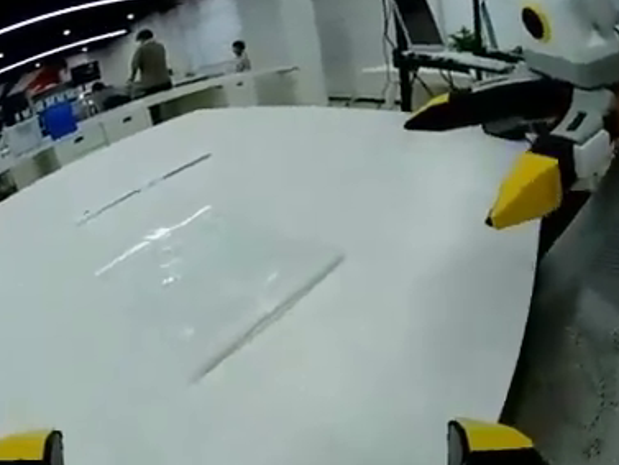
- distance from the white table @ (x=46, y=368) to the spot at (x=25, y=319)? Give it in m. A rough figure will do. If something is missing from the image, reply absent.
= 0.10
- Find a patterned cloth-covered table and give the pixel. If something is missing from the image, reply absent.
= absent
